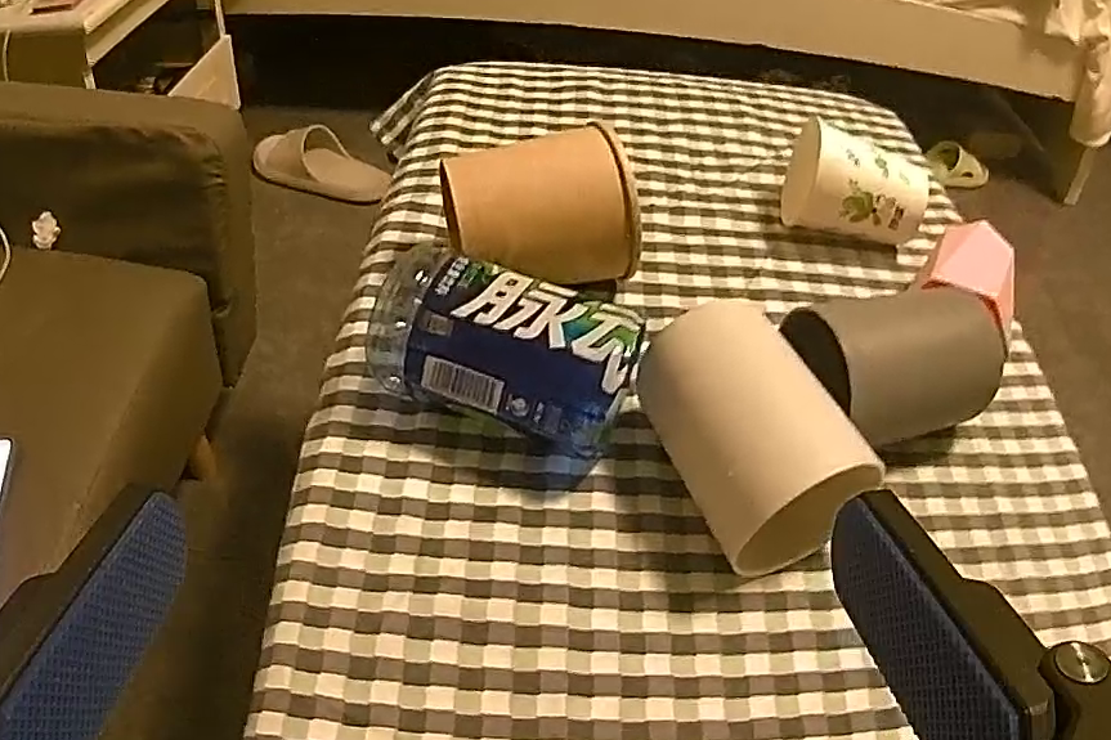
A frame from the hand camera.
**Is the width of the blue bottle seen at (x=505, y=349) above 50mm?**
Yep

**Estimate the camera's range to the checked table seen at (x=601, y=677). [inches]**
10.5in

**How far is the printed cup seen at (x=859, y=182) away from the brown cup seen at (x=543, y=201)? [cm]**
20.2cm

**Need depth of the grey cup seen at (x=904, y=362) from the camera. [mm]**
312mm

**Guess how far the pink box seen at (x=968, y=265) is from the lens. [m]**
0.365m

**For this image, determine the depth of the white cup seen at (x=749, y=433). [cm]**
28.2cm

